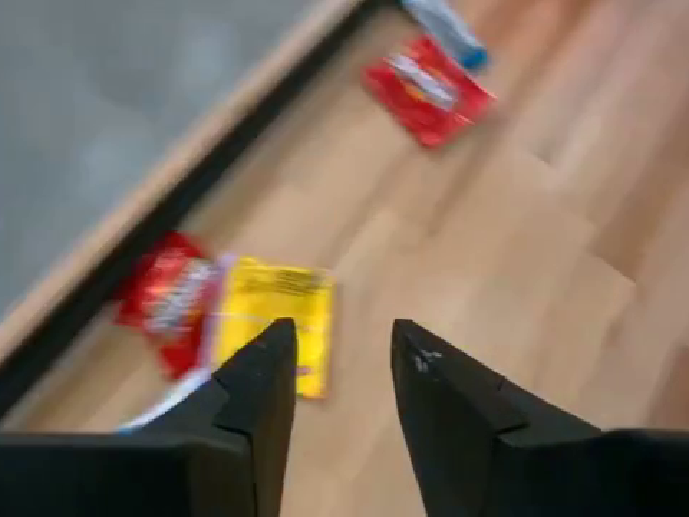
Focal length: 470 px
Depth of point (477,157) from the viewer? ~363 millimeters
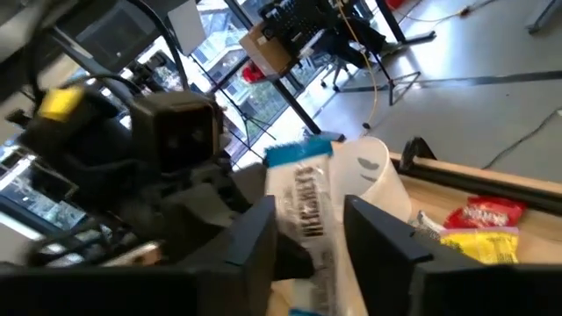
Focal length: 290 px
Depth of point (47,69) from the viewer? ~2750 millimeters
